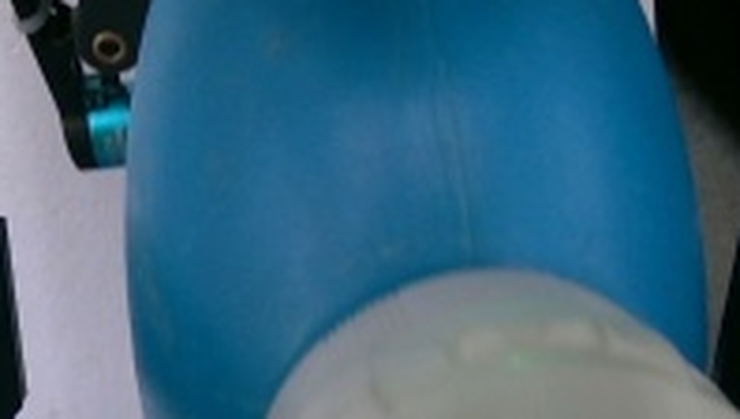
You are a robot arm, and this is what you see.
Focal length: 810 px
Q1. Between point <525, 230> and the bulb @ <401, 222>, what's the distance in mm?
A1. 12 millimetres

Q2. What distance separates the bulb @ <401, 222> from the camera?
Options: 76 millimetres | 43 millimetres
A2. 76 millimetres

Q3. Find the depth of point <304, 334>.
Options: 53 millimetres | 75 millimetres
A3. 75 millimetres

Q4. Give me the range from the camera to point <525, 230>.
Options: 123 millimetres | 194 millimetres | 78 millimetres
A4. 78 millimetres

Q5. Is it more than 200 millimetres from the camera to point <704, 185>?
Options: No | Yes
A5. Yes

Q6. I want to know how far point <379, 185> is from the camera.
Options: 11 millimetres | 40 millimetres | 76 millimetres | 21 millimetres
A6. 76 millimetres

